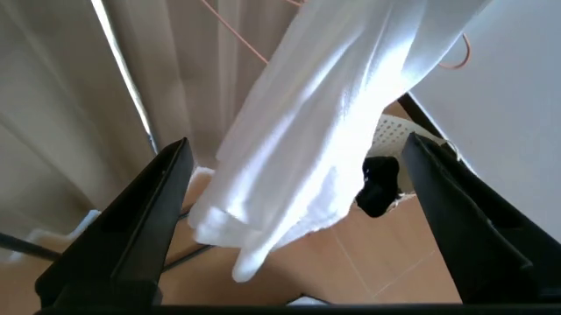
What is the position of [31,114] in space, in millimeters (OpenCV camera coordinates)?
(-482, -83, 560)

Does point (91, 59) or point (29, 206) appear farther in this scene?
point (29, 206)

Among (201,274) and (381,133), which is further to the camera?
(381,133)

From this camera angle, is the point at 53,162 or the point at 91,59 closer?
the point at 91,59

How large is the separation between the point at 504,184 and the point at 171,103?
1505mm

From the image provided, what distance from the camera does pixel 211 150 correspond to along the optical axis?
3.470 feet

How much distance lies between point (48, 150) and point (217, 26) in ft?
1.559

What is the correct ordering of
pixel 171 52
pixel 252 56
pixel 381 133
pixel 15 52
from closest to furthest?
pixel 15 52, pixel 171 52, pixel 252 56, pixel 381 133

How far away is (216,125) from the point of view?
89.4 centimetres

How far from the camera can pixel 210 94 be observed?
0.768 m

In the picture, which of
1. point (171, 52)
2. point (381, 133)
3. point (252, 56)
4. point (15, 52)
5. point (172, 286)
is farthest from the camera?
point (381, 133)

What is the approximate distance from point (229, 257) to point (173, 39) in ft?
2.794

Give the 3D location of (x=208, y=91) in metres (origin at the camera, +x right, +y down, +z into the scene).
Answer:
(-0.181, -0.172, 0.758)

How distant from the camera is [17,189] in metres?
0.731

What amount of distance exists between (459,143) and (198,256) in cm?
137.5

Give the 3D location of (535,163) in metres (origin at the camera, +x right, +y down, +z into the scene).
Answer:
(1.097, 0.030, 1.206)

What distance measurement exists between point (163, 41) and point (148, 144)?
0.317 m

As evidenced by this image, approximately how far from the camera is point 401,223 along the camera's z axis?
136.5 centimetres

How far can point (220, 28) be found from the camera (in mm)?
597

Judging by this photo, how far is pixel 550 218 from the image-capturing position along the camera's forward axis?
1.238 meters

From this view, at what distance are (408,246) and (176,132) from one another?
1130mm

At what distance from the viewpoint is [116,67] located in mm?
552

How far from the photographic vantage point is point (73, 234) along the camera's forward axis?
1.064m
